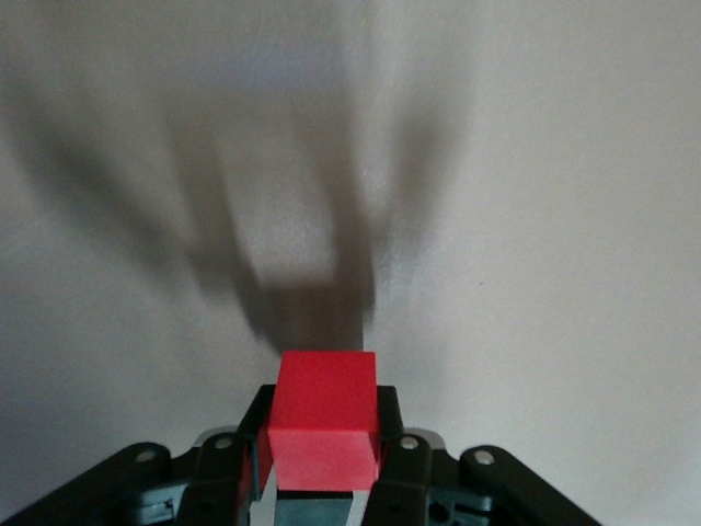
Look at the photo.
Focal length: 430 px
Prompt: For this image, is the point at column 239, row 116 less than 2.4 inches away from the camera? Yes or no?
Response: No

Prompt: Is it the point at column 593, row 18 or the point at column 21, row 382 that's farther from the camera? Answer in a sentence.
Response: Checking the point at column 593, row 18 against the point at column 21, row 382, the farther from the camera turns out to be the point at column 21, row 382.

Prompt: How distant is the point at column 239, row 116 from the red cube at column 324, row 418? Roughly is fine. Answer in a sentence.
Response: Measured in 3D, the distance from the red cube at column 324, row 418 to the point at column 239, row 116 is 4 inches.

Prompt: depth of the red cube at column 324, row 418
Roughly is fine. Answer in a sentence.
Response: The depth of the red cube at column 324, row 418 is 5 inches.

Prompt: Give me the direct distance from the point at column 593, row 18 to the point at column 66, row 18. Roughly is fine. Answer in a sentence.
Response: The straight-line distance between the point at column 593, row 18 and the point at column 66, row 18 is 6 inches.

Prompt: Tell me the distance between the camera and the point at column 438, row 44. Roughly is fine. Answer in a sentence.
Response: The image puts the point at column 438, row 44 at a depth of 5 inches.

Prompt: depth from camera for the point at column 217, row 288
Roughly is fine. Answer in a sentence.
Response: Along the camera's viewing axis, the point at column 217, row 288 is 6 inches out.

